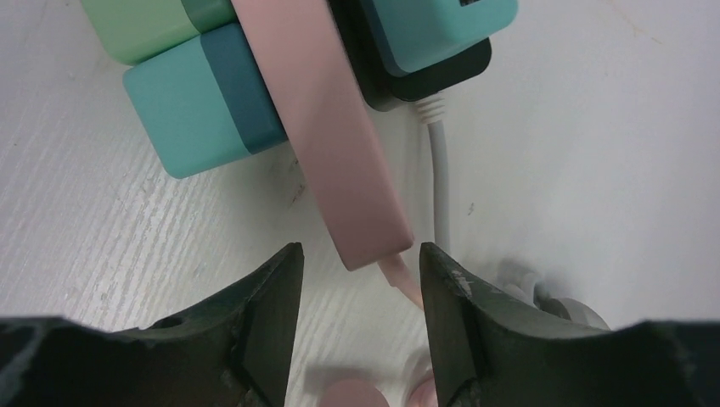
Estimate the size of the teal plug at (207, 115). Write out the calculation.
Real span ≈ 4.1 cm
Edges: (178, 45), (227, 162)
Apparent span = √((227 − 178)² + (162 − 45)²) = 127 px
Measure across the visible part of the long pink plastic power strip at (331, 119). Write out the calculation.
Real span ≈ 2.7 cm
Edges: (289, 137), (364, 106)
Apparent span = √((364 − 289)² + (137 − 106)²) = 81 px
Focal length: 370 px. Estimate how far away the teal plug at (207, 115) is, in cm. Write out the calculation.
Distance = focal length × real span / apparent span = 370 × 4.1 / 127 = 11.9 cm
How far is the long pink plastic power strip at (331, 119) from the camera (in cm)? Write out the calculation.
Distance = focal length × real span / apparent span = 370 × 2.7 / 81 = 12.3 cm
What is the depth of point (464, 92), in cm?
18.1
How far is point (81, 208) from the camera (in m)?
0.142
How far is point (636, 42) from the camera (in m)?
0.207
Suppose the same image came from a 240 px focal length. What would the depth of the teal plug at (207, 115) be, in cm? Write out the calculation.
Distance = focal length × real span / apparent span = 240 × 4.1 / 127 = 7.7 cm
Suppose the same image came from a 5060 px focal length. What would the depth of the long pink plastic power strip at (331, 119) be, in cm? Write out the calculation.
Distance = focal length × real span / apparent span = 5060 × 2.7 / 81 = 168.7 cm
